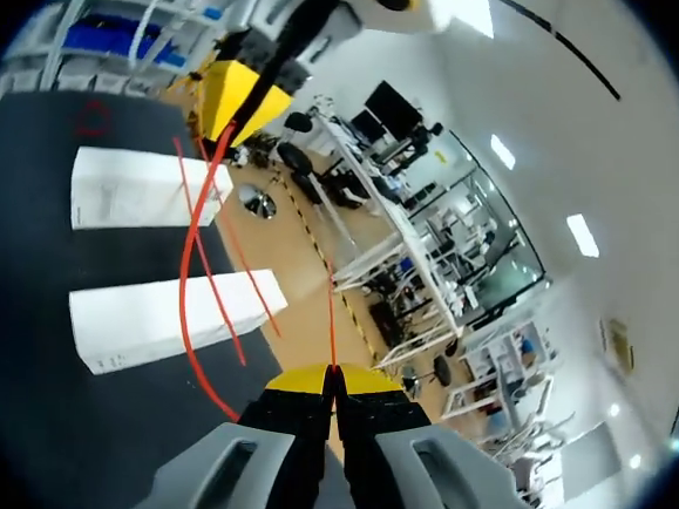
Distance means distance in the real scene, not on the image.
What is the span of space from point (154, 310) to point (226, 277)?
0.108m

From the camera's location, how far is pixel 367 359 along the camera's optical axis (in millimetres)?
1835

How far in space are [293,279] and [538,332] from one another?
400.4 cm

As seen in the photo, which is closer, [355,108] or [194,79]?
[194,79]

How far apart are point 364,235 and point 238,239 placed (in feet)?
6.562

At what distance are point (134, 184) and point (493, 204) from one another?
591.4cm

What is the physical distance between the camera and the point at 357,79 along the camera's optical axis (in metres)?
2.634

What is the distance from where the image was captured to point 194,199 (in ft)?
1.146

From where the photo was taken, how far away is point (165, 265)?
0.328 metres

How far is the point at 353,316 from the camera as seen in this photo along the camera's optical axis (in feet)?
6.701

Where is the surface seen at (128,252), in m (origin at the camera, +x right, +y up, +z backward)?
(-0.325, 0.004, -0.279)

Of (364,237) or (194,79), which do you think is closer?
(194,79)

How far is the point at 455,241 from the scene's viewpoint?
8.874 feet

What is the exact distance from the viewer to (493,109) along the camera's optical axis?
2.677 meters

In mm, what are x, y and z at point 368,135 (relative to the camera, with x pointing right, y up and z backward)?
(295, 1184, -2255)

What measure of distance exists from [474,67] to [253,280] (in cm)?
357.8

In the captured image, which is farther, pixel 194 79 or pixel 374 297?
pixel 374 297

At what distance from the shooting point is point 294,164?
1575 millimetres

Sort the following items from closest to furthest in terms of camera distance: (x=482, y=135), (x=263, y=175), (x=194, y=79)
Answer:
(x=194, y=79) < (x=263, y=175) < (x=482, y=135)

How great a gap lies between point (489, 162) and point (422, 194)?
188.3cm

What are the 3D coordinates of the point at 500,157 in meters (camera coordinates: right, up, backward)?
(3.134, 1.889, -3.813)

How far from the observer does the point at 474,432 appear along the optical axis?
253.1cm

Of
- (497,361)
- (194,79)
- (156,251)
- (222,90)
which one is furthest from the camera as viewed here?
(497,361)
